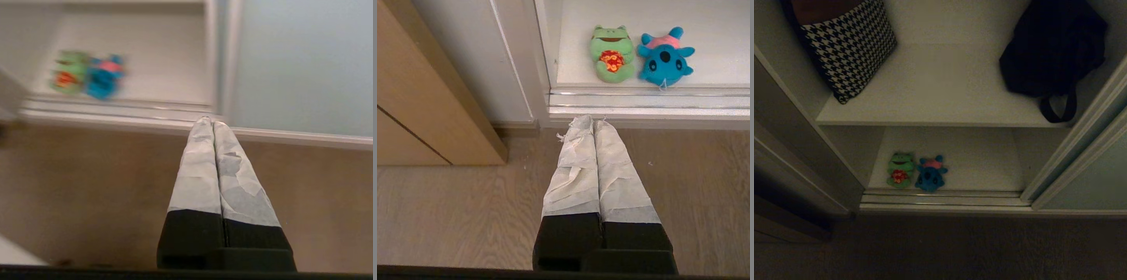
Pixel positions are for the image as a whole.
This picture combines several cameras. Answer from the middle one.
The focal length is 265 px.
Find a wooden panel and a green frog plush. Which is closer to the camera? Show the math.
Wooden panel: at (385, 88), depth ≈ 42.1 cm
Green frog plush: at (612, 53), depth ≈ 74.6 cm
Compare the depths: 42.1 < 74.6
Closer: wooden panel
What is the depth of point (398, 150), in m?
0.659
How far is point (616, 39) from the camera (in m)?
0.757
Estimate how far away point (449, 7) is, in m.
0.417
